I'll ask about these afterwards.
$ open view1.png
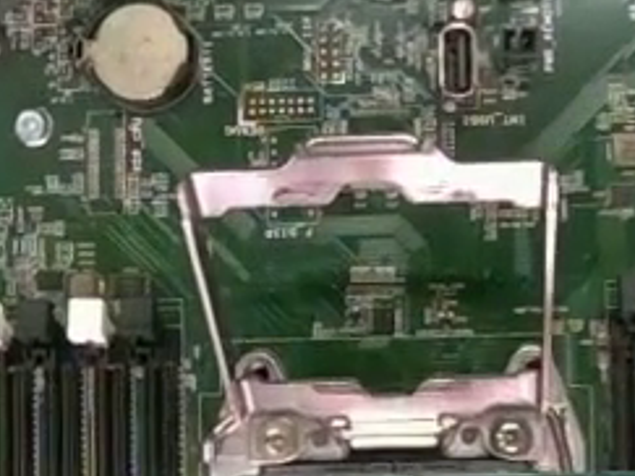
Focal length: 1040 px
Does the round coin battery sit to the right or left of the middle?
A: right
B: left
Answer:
B
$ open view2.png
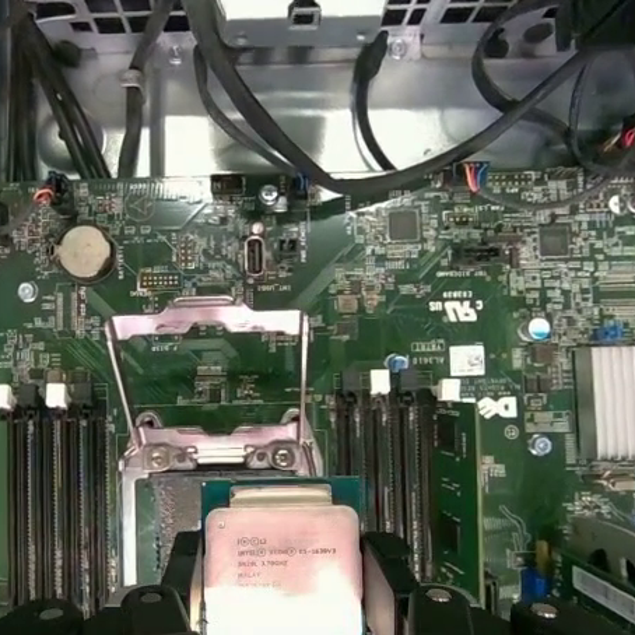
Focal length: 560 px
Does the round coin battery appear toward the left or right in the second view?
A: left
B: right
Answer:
A
